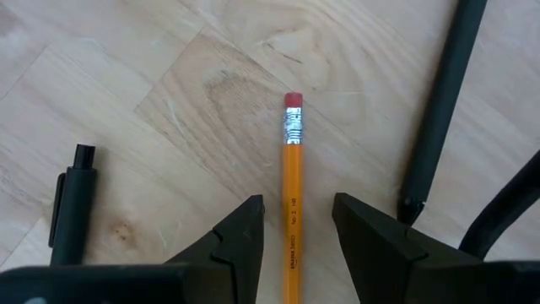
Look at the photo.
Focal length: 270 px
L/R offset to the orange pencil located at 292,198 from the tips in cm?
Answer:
left: 0.2 centimetres
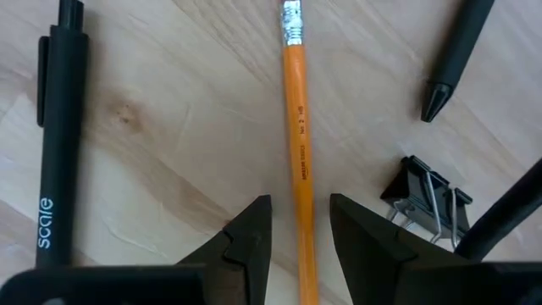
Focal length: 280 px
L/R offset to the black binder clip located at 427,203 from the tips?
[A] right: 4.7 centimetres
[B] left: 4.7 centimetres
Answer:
A
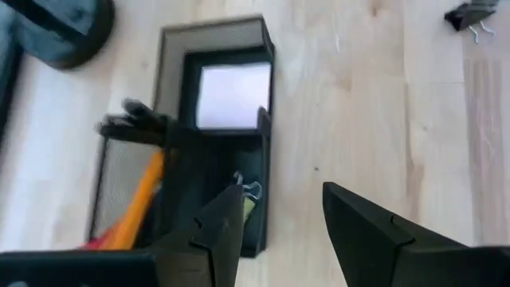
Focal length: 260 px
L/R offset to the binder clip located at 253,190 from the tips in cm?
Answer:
left: 1.5 centimetres
